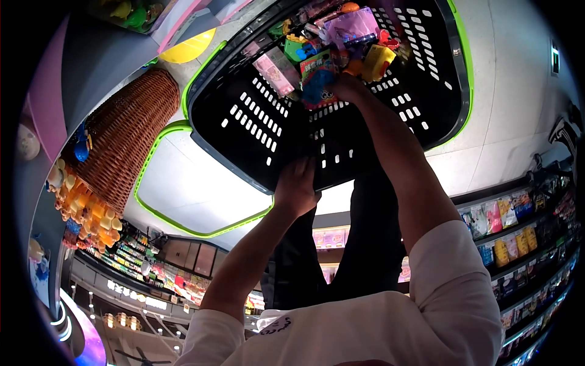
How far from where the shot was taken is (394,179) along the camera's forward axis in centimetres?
28.2

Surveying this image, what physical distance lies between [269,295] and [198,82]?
49.9 centimetres

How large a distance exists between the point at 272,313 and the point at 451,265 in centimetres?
42.6

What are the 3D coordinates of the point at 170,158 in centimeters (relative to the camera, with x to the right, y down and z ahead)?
(-91.8, -15.4, 107.8)

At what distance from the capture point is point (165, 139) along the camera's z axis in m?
0.920

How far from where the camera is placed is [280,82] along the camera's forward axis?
1.558 feet

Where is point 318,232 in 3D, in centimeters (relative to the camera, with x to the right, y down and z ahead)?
(12.8, 40.0, 139.7)

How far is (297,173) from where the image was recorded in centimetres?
43.1

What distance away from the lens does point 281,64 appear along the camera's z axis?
0.454 m

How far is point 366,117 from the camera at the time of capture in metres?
0.340

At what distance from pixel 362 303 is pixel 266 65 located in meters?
0.564

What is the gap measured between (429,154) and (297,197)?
869 millimetres

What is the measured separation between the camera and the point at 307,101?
52.1 centimetres

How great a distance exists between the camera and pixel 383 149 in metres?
0.300

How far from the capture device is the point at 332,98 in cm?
45.6

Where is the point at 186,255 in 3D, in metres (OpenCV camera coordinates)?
(-2.060, 1.342, 2.694)
